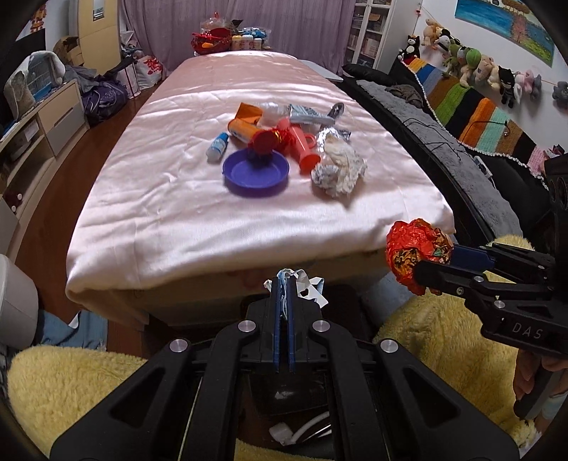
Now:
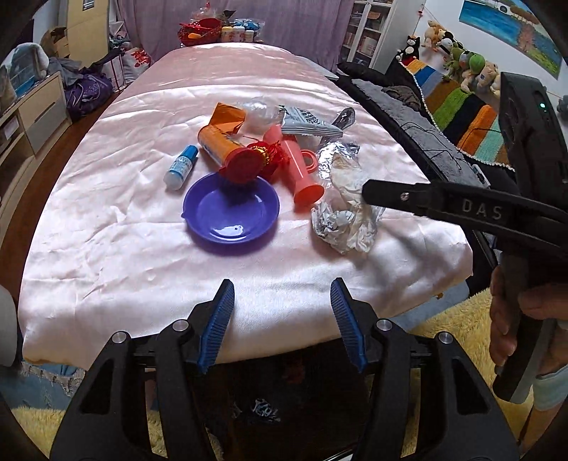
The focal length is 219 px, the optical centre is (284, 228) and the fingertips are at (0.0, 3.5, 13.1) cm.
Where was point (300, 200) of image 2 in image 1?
[303, 165]
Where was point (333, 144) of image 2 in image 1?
[328, 129]
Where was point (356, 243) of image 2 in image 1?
[342, 187]
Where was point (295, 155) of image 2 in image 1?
[299, 136]
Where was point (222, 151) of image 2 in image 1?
[249, 133]
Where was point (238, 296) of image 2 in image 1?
[261, 220]
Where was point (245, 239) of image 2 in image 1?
[266, 186]
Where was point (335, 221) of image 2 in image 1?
[325, 171]
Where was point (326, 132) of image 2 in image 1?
[323, 121]
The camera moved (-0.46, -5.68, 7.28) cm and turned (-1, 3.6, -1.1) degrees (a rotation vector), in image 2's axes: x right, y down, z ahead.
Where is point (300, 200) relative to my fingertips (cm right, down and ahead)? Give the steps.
Match in image 1: (303, 165)
Lens distortion: small
With the camera's turn undone = (303, 165) rotated by (1, -3.6, 1.1) degrees = (290, 161)
Disparity in y = 161 − 200 = -39 px
Pixels from centre = 161 − 228 = -67 px
Depth = (focal length × move down − pixels from centre × move ahead) ÷ disparity = (219 × (-5.68) − (-67) × 7.28) ÷ (-39) = (-1243.92 − (-487.76)) ÷ (-39) = -756.16 ÷ (-39) = 19.4 cm
Right of the camera = (x − centre x) × depth ÷ focal length = (300 − 284) × 19.4 ÷ 219 = 1.4 cm
Down from the camera = (y − centre y) × depth ÷ focal length = (200 − 228) × 19.4 ÷ 219 = -2.5 cm
Offset = (right, down, depth) − fingertips = (1.4, -2.5, 19.4) − (0.0, 3.5, 13.1) = (1.4, -6.0, 6.3) cm
Between the fingers? no
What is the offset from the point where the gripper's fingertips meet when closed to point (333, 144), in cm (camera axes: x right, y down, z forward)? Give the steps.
Match in image 1: (328, 129)
Lens distortion: too large to triangulate
Depth by eye ≈ 21.6 cm
Right of the camera ≈ 5.2 cm
Down from the camera ≈ -8.9 cm
Offset = (right, down, depth) − fingertips = (5.2, -8.9, 21.6) − (0.0, 3.5, 13.1) = (5.2, -12.4, 8.5) cm
Between the fingers? no
